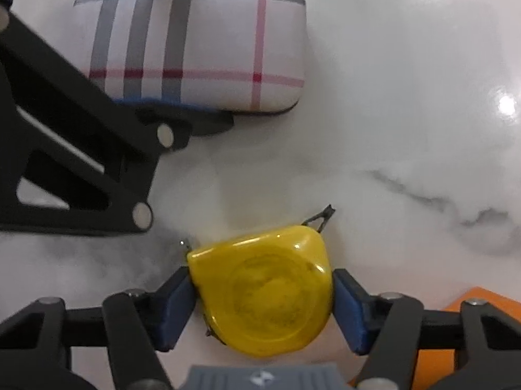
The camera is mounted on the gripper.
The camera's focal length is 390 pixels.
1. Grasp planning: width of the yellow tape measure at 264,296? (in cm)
I'd put it at 4.5 centimetres.
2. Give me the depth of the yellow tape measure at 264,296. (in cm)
Its depth is about 12.8 centimetres.
